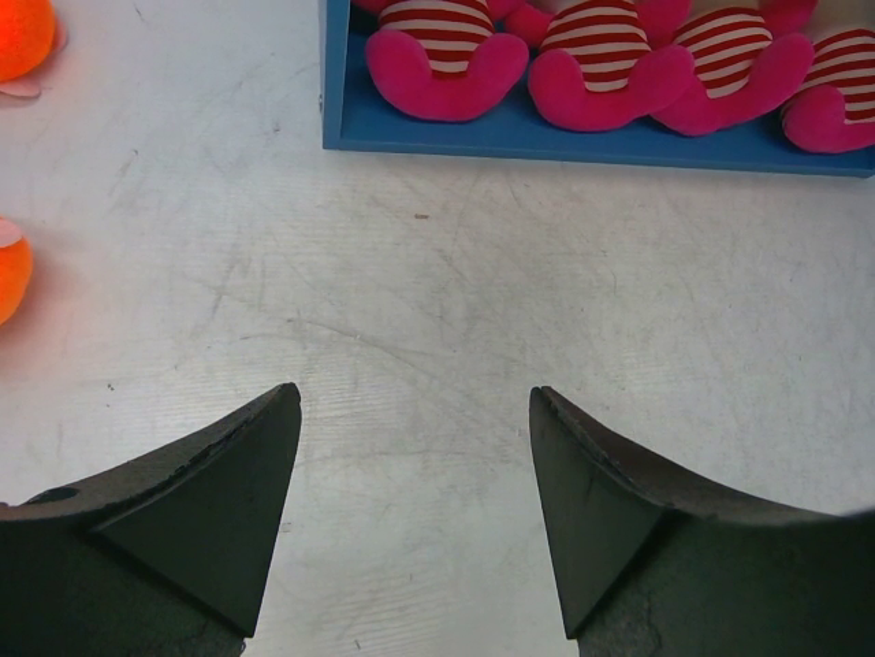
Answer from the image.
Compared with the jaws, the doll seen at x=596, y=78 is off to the right.
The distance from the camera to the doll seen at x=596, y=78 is 380 mm.
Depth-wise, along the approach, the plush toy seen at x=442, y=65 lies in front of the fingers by 282 mm.
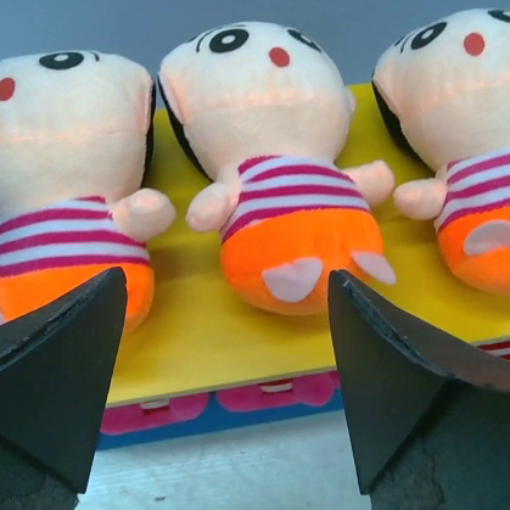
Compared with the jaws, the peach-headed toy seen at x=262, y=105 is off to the right.
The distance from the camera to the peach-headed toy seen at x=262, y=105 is 240 mm.
